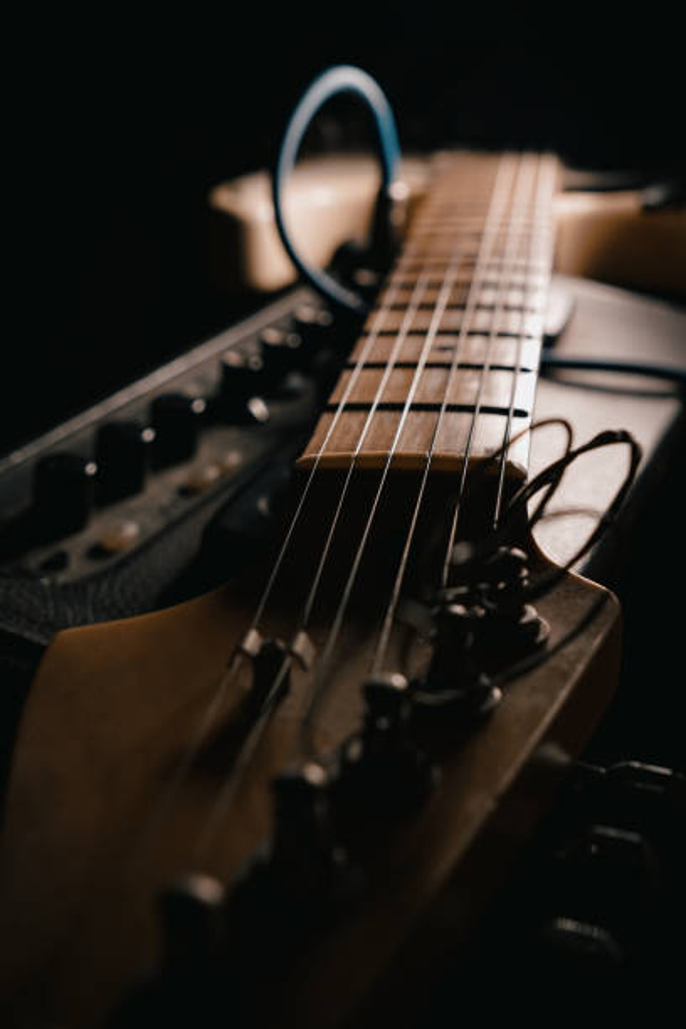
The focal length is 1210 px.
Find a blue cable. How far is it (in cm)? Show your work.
Pixel: (290, 155)
Endpoints: (315, 288), (347, 64)
Size in pixels = √((347 - 315)² + (288 - 64)²) = 226 px
Actual size ≈ 7.8 cm
Distance from the camera = focal length · actual size / size in pixels = 1210 · 7.8 / 226 = 41.8 cm
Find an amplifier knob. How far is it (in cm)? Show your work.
Pixel: (63, 493)
Endpoints: (52, 538), (71, 454)
Size in pixels = √((71 - 52)² + (538 - 454)²) = 86 px
Actual size ≈ 2.1 cm
Distance from the camera = focal length · actual size / size in pixels = 1210 · 2.1 / 86 = 29.5 cm
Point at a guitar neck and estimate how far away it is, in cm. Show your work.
Pixel: (451, 328)
Endpoints: (394, 466), (525, 157)
Size in pixels = √((525 - 394)² + (466 - 157)²) = 336 px
Actual size ≈ 9.4 cm
Distance from the camera = focal length · actual size / size in pixels = 1210 · 9.4 / 336 = 33.9 cm
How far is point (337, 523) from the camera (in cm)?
25.8
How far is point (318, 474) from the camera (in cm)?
26.6
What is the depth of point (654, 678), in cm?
34.4
